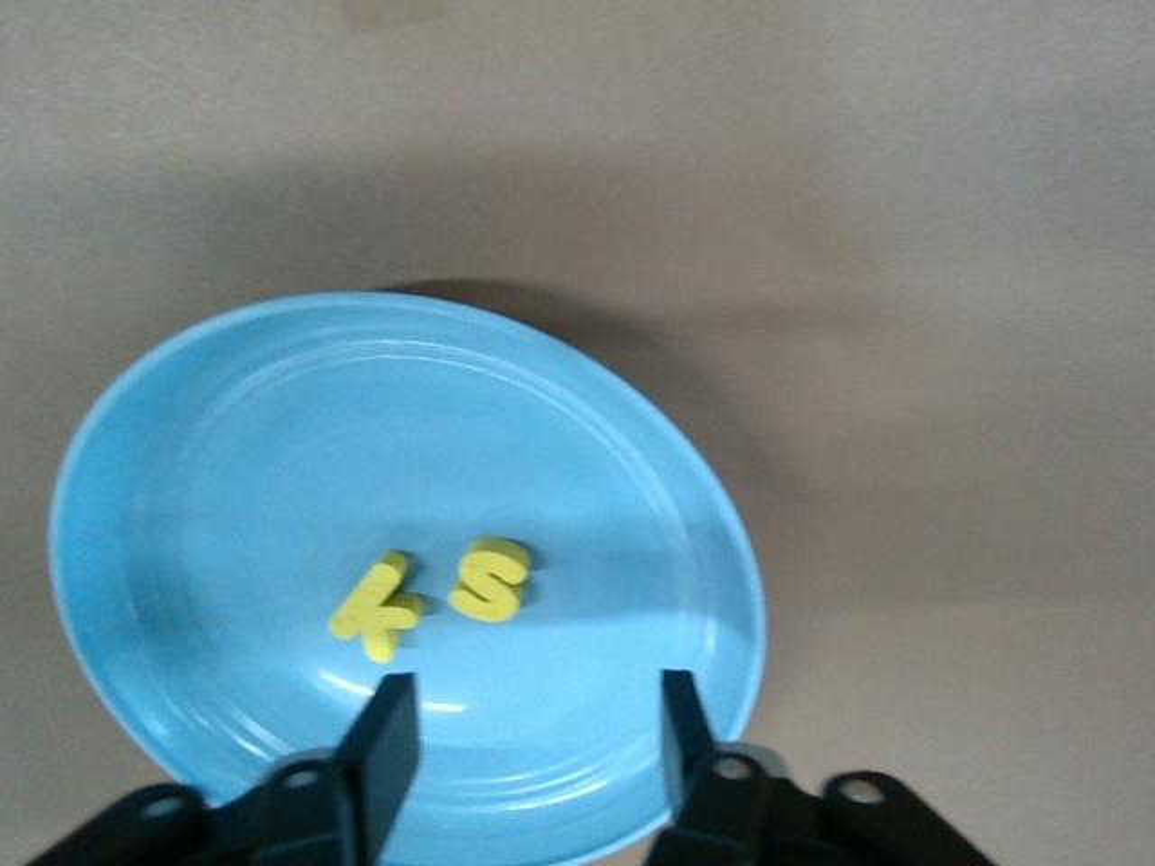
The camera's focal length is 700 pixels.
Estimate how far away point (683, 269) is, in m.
0.17
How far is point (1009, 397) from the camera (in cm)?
18.0
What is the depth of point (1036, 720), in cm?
22.1
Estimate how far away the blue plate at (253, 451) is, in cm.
18.2
